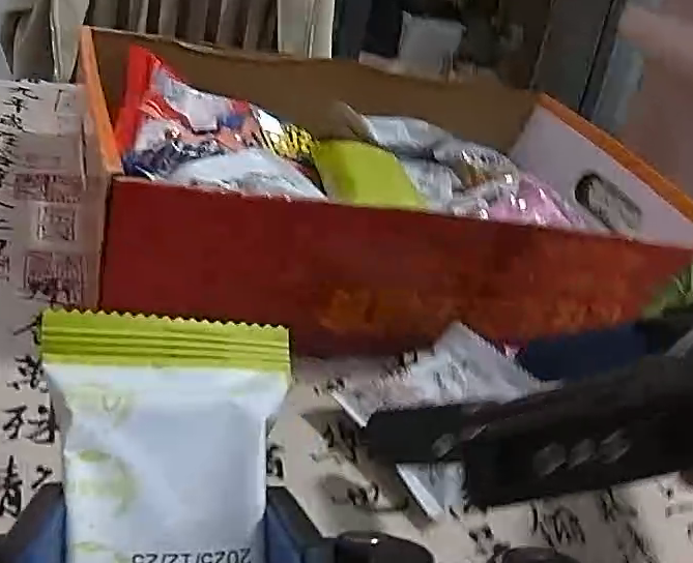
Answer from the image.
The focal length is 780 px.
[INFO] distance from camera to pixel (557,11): 366.0 cm
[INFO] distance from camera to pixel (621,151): 46.9 cm
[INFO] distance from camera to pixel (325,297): 29.4 cm
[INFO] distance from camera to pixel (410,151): 48.3 cm
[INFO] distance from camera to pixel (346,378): 30.3 cm
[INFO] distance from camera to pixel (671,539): 27.0 cm
